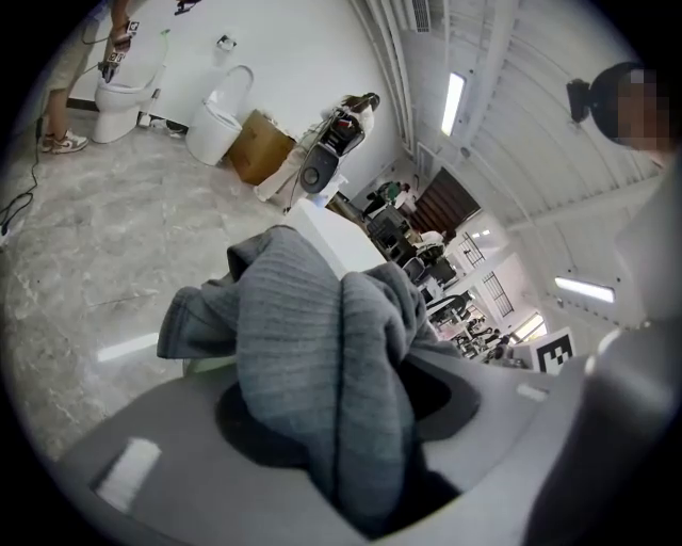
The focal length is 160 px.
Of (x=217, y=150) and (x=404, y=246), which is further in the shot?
(x=404, y=246)

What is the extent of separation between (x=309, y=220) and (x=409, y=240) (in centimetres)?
297.5

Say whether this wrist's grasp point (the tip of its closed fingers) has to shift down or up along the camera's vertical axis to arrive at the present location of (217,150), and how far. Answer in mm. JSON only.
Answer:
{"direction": "up", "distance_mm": 1180}

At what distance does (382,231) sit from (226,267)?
2.940 metres

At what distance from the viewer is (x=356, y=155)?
10.034 ft

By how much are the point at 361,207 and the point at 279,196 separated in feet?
11.081

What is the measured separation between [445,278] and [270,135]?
143.68 inches

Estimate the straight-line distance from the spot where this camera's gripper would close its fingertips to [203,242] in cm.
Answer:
100.5

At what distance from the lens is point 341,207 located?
11.532 ft

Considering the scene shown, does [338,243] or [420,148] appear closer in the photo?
[338,243]

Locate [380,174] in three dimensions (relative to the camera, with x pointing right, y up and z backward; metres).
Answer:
(1.101, 2.945, -4.345)

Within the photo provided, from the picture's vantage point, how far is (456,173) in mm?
2612

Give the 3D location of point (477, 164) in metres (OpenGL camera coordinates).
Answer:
(2.467, 1.986, -2.121)

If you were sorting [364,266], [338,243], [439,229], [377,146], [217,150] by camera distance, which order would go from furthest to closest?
[439,229] > [377,146] > [217,150] > [364,266] > [338,243]

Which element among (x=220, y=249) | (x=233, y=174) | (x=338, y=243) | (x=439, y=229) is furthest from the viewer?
(x=439, y=229)

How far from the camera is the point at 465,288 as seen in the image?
2794 mm

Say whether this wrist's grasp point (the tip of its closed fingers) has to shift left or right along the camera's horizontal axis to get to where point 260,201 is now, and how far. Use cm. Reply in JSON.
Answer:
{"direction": "left", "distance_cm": 85.1}

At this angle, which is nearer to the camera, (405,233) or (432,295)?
(432,295)

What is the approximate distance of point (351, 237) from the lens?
0.798 m

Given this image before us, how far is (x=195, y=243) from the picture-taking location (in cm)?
66.3

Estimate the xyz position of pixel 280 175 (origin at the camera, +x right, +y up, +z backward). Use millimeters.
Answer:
(-621, 945, -1373)

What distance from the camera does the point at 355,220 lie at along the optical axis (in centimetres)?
351.8

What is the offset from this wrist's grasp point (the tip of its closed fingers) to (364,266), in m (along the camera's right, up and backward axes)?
(0.076, 0.078, -0.540)

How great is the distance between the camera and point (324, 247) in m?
0.505

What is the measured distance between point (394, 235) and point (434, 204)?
6.944ft

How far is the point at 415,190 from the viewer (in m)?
4.360

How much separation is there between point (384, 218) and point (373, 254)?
8.485 feet
